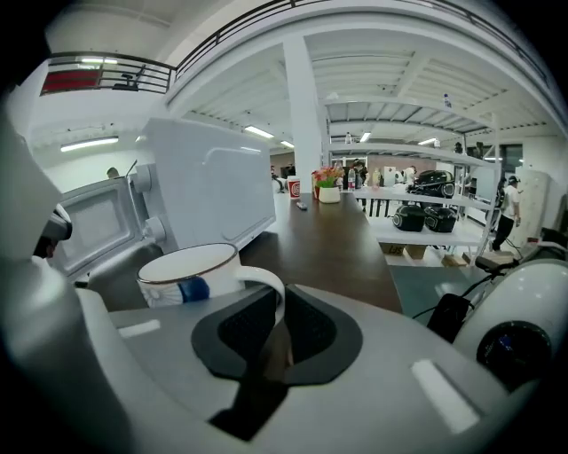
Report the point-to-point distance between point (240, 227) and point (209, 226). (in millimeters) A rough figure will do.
75
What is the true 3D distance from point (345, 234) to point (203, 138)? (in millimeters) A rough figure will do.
355
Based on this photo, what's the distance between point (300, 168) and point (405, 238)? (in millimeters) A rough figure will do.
1190
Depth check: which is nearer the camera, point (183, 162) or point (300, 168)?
point (183, 162)
